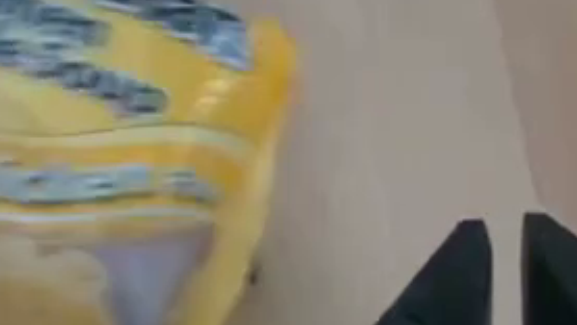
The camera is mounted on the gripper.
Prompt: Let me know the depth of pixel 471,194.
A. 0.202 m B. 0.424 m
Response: A.

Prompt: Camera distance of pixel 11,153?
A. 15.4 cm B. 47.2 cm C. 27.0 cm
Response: A.

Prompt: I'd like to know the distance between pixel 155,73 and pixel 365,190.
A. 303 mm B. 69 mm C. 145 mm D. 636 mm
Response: B.

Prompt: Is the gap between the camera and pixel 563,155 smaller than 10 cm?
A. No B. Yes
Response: A.

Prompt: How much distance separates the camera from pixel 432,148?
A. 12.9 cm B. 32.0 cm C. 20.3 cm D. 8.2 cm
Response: C.

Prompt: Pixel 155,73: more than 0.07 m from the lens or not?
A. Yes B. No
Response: A.

